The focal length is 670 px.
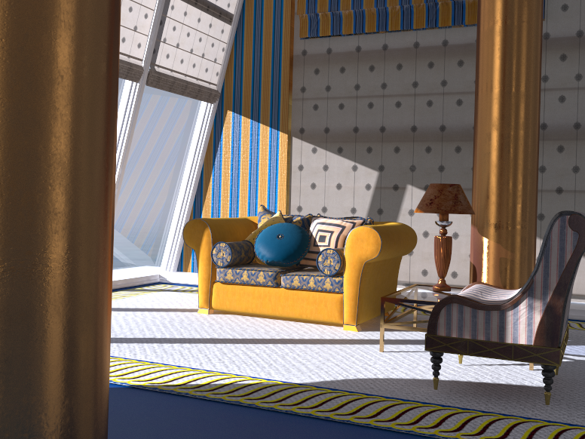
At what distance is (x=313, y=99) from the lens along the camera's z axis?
301 inches

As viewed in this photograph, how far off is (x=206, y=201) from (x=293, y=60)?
2005 mm

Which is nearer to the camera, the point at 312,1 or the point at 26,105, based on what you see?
the point at 26,105

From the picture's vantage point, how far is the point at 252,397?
3.36 metres

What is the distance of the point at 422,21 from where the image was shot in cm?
703

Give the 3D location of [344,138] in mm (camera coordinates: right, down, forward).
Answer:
(581, -912, 7484)

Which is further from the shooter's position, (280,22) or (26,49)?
(280,22)

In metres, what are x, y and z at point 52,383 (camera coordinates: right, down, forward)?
(-0.42, 0.29, 1.19)

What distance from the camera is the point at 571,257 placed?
126 inches

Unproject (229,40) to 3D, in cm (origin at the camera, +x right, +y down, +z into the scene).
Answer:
(-75, -214, 796)

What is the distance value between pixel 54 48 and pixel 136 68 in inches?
224

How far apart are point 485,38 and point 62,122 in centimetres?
454

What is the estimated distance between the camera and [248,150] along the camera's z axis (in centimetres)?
796

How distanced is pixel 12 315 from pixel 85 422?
0.27m

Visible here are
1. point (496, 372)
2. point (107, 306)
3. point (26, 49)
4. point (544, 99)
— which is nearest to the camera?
point (26, 49)

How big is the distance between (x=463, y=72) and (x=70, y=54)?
626 cm

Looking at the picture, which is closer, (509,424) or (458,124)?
(509,424)

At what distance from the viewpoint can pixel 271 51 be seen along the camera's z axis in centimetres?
782

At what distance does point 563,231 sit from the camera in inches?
127

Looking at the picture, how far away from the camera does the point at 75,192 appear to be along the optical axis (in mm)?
1213

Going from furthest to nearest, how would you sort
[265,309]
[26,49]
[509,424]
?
[265,309]
[509,424]
[26,49]

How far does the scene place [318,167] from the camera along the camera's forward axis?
25.0 feet

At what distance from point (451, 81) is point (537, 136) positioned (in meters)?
2.06
